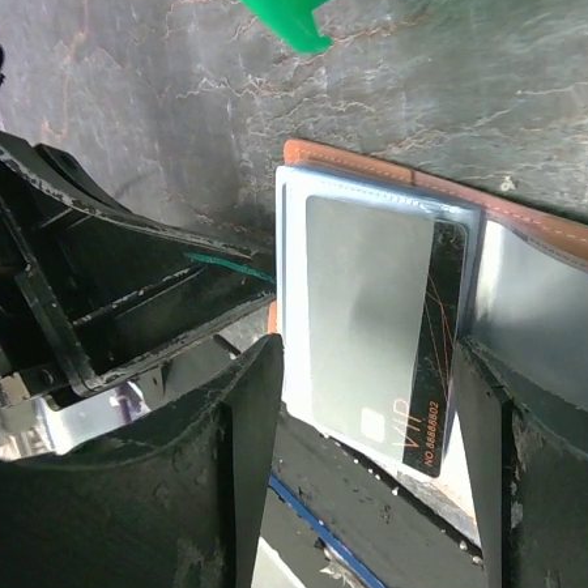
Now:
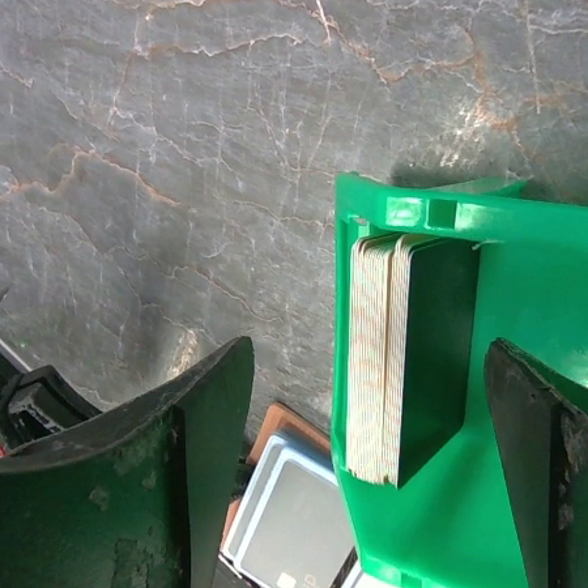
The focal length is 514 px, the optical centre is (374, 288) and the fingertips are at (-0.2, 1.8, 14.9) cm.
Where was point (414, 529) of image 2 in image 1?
out of view
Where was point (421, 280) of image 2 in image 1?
out of view
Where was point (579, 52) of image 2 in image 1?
out of view
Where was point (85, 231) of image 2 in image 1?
[110, 53]
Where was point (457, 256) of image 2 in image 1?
out of view
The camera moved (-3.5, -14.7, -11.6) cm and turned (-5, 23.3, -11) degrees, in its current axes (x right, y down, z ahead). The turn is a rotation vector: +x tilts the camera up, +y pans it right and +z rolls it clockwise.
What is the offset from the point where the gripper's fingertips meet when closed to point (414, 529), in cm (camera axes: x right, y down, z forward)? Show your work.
In image 1: out of view, so can't triangulate
Depth ≈ 16.9 cm
Right of the camera = (x - centre x) * depth / focal length = (414 - 374) * 16.9 / 514 = 1.3 cm
Down from the camera = (y - centre y) * depth / focal length = (529 - 288) * 16.9 / 514 = 7.9 cm
Offset = (right, down, depth) - fingertips = (1.3, 7.9, 16.9) - (-0.2, 1.8, 14.9) = (1.5, 6.1, 2.0) cm
If I closed now, would that point be between the fingertips? no
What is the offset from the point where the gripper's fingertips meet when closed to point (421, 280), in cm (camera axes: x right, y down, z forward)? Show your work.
In image 1: out of view, so can't triangulate
Depth ≈ 16.5 cm
Right of the camera = (x - centre x) * depth / focal length = (421 - 374) * 16.5 / 514 = 1.5 cm
Down from the camera = (y - centre y) * depth / focal length = (280 - 288) * 16.5 / 514 = -0.3 cm
Offset = (right, down, depth) - fingertips = (1.5, -0.3, 16.5) - (-0.2, 1.8, 14.9) = (1.7, -2.1, 1.6) cm
If I closed now, would that point be between the fingertips? no
